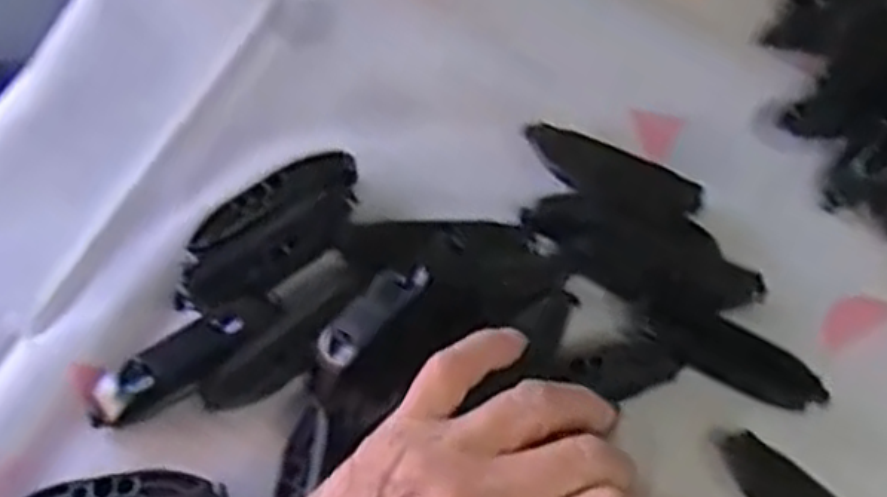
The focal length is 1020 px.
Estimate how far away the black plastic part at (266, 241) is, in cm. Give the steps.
Edges: (176, 298), (357, 173)
Physical span ≈ 9.0 cm
Span in the image = √((357 - 176)² + (298 - 173)²) = 220 px
Distance from the camera = focal length · physical span / span in the image = 1020 · 9.0 / 220 = 41.7 cm
